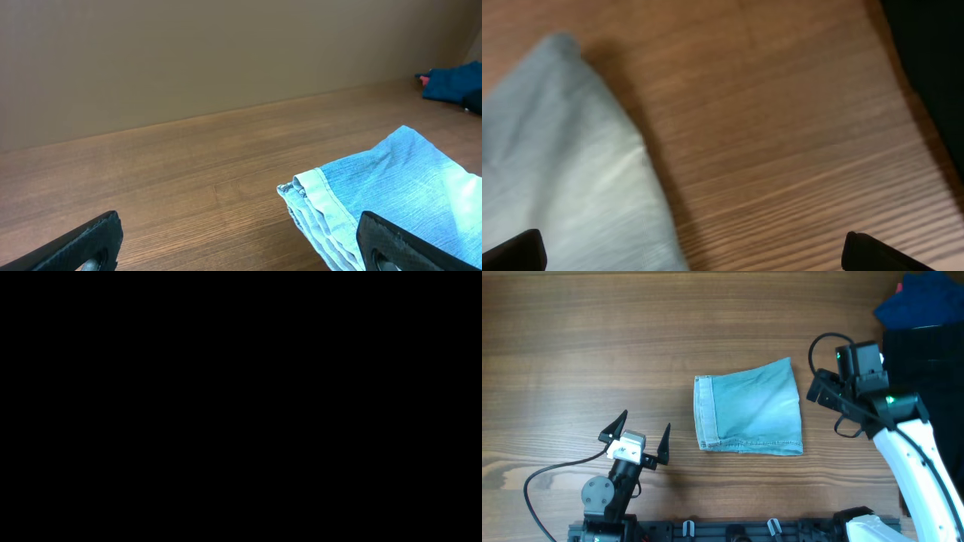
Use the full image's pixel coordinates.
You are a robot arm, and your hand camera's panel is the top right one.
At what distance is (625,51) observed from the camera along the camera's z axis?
0.285 meters

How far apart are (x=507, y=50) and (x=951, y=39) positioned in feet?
1.311

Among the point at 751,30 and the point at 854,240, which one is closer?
the point at 854,240

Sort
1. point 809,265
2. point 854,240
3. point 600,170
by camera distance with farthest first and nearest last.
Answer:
point 809,265 > point 600,170 > point 854,240

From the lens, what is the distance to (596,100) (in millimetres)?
247

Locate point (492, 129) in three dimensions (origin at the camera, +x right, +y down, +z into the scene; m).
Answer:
(-0.183, -0.005, 0.233)

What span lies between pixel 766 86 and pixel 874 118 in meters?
0.099

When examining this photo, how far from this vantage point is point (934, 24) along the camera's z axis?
272 millimetres

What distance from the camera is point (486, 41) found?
284mm

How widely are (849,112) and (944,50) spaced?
0.296 ft

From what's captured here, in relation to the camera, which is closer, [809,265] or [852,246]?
[852,246]

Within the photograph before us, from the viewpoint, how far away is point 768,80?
11.23 inches

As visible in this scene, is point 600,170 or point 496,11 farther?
point 496,11

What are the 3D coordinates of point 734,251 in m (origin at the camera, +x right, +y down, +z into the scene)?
(0.010, 0.104, 0.279)

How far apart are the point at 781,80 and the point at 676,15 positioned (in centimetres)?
11.4

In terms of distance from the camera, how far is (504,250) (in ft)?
0.237

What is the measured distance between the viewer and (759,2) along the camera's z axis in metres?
0.288

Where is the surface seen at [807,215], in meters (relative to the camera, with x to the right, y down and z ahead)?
(0.074, 0.071, 0.281)

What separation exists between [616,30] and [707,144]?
0.138 metres

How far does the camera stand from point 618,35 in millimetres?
286

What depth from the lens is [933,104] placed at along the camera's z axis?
0.914ft

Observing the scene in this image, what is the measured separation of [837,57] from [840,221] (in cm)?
14.7

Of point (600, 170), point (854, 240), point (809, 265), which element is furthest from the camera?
point (809, 265)
